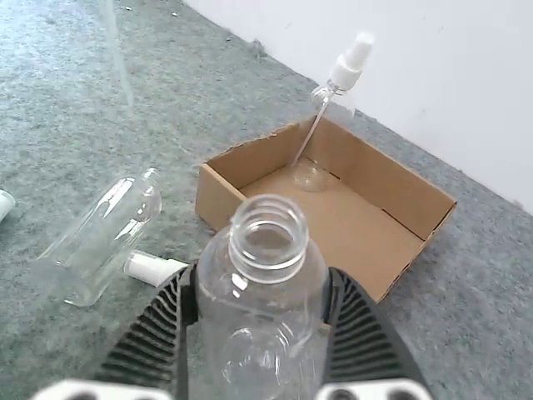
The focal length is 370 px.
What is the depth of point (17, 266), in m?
0.25
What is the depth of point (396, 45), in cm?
45.5
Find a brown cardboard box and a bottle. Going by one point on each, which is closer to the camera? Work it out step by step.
Brown cardboard box: pixel (378, 212), depth ≈ 36.7 cm
Bottle: pixel (261, 277), depth ≈ 11.2 cm
Comparison: 11.2 < 36.7
Closer: bottle
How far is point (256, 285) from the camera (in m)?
0.11
